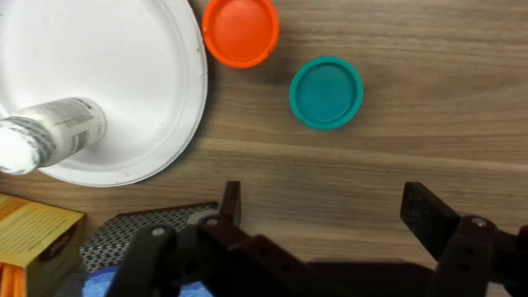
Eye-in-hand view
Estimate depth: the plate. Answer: around 26.3 centimetres
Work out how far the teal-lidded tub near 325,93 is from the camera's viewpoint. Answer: around 21.5 centimetres
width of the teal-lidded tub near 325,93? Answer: around 5.1 centimetres
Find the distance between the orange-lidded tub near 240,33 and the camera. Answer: around 20.4 centimetres
